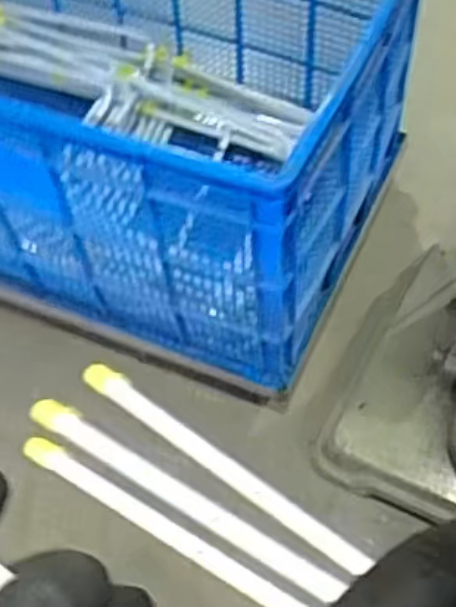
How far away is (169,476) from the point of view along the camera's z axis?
68.1 cm

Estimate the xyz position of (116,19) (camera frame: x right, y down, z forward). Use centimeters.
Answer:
(-26.5, -68.2, 215.4)

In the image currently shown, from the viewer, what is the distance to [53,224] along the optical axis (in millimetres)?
1509

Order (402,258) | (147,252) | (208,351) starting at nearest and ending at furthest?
1. (147,252)
2. (208,351)
3. (402,258)

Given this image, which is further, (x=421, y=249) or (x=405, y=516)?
(x=421, y=249)

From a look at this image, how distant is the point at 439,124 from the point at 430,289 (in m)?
0.423

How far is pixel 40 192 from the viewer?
1413 mm

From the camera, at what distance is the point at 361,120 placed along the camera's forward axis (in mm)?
1475

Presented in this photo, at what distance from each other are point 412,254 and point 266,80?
21.85 inches

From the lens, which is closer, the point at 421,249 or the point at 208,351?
the point at 208,351

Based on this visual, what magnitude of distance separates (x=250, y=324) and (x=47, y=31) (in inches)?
41.34

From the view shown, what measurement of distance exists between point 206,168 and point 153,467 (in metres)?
0.586

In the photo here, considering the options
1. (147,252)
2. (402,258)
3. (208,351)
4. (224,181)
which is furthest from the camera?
(402,258)

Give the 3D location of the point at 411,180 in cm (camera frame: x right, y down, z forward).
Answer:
(42.2, -28.1, 194.8)

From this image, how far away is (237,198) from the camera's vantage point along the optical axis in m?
1.174

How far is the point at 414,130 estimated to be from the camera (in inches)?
77.37

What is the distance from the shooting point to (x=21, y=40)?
217.2 cm

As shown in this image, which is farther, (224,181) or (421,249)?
(421,249)

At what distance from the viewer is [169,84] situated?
2.081 m

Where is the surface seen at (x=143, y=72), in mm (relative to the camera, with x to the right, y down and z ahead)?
(-194, -533, 2053)

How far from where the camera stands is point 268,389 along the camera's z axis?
1.661 meters

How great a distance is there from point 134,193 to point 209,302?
324 millimetres

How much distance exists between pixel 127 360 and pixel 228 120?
0.662m
